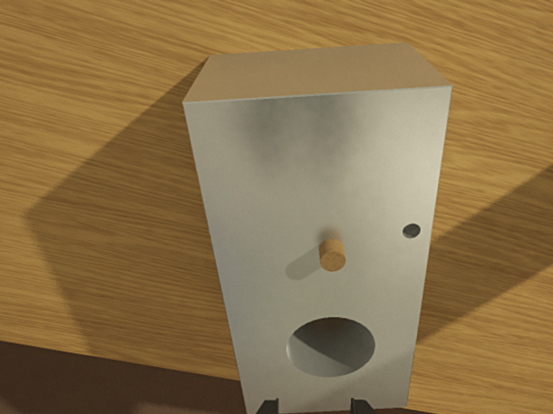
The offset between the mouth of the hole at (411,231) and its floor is 0.006 m.
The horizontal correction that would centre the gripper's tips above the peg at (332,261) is 0.012 m.
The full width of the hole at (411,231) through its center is 0.008 m.
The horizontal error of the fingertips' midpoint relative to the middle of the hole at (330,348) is 0.068 m.
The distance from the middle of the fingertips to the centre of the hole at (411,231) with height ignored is 0.050 m.
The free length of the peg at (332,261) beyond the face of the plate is 0.010 m.
